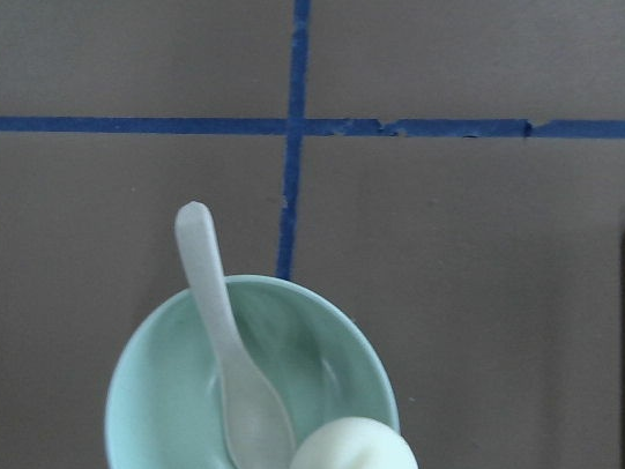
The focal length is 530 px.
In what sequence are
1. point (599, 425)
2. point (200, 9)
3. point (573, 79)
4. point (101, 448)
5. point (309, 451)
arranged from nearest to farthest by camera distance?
point (309, 451), point (599, 425), point (573, 79), point (101, 448), point (200, 9)

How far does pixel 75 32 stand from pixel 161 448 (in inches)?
10.49

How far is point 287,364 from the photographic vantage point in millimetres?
288

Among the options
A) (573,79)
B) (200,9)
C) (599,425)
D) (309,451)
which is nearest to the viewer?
(309,451)

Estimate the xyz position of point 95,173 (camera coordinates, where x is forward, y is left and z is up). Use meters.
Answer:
(0.336, 0.136, 0.038)

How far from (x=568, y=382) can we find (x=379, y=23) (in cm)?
22.0

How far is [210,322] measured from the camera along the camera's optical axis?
9.94 inches

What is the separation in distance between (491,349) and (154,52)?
0.267 metres

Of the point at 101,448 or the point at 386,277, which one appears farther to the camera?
the point at 101,448

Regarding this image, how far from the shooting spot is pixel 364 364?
0.239 meters

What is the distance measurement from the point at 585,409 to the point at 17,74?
0.395 metres

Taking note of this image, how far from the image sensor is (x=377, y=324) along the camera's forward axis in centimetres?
28.9

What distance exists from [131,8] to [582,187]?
292 millimetres

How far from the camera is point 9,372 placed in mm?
331

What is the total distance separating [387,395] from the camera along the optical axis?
0.227m

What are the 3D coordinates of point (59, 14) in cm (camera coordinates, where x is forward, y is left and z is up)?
(35.8, 16.8, 14.6)

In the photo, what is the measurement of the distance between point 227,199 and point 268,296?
8.2 centimetres

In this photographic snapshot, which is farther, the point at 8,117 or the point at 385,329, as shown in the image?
the point at 8,117

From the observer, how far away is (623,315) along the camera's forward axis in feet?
0.863

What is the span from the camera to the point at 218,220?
31.5cm

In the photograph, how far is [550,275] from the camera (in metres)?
0.274

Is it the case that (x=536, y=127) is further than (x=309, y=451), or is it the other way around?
(x=536, y=127)

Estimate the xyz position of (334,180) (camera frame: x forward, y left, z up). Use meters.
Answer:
(0.304, -0.012, 0.031)
